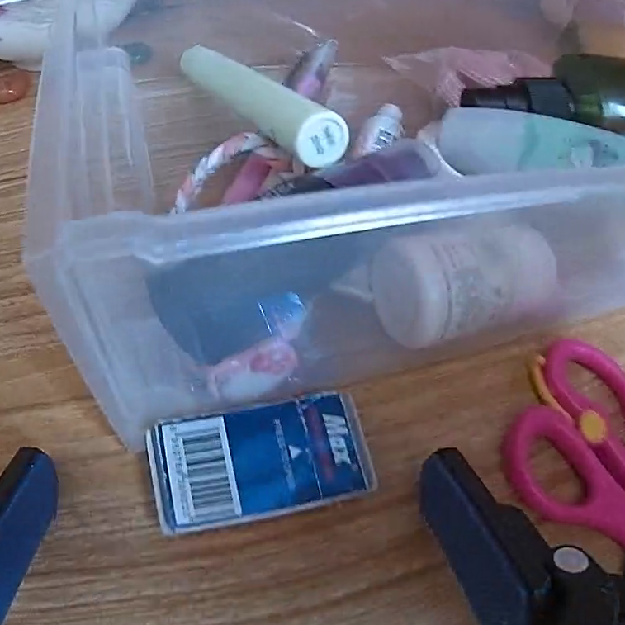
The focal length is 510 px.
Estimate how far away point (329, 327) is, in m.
0.097
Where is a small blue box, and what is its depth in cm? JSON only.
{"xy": [269, 461], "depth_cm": 11.4}
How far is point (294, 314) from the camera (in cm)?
8.7
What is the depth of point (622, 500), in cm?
10.7
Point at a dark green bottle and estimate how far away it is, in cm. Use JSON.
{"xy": [617, 95], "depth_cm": 12.1}
